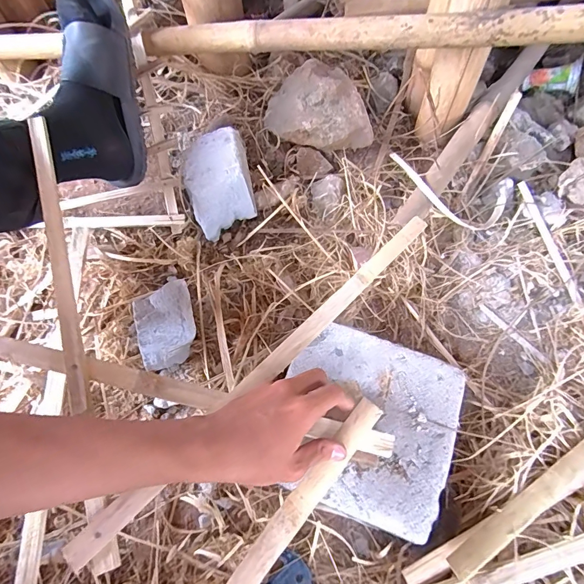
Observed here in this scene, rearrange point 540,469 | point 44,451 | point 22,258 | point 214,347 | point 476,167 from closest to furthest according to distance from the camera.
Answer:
point 44,451, point 540,469, point 214,347, point 22,258, point 476,167

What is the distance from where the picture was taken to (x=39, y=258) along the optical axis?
1.961 feet

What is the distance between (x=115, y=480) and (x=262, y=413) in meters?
0.122

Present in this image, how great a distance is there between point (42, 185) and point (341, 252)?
41.6 centimetres

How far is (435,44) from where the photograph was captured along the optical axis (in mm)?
538

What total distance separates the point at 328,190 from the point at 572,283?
411 millimetres

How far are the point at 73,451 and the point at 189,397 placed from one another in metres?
0.128

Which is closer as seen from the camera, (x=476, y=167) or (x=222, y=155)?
(x=222, y=155)

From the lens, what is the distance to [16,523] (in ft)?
1.437

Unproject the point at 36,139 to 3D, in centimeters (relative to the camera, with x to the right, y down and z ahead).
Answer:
(-31.8, -19.0, 46.8)

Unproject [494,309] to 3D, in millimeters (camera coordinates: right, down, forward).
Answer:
(314, 27, 582)

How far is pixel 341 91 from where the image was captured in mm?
654

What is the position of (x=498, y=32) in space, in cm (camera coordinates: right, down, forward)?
(28.3, -35.6, 51.5)

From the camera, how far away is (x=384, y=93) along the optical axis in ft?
2.515

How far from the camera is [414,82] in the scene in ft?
2.462

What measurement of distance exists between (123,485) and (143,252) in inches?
15.20

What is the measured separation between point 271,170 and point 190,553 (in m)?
0.596

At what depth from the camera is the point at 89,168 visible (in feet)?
1.804

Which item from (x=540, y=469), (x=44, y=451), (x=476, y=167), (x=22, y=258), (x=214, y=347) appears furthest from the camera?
(x=476, y=167)

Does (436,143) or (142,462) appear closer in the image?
(142,462)

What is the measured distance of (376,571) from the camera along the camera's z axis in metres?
0.416

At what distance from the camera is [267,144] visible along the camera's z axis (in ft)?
2.371

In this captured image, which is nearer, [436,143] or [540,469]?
[540,469]
